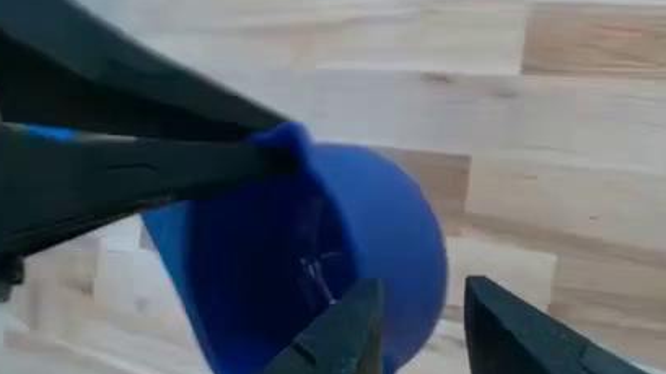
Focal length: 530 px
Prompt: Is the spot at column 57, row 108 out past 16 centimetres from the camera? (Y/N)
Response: N

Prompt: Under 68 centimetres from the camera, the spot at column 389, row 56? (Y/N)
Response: Y

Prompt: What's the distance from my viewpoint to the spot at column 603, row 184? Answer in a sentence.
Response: The depth is 24.3 centimetres.

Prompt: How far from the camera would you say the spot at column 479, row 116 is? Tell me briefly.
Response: Roughly 27.6 centimetres from the viewpoint.

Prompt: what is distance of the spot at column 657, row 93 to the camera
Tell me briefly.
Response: Looks like 23.6 centimetres.

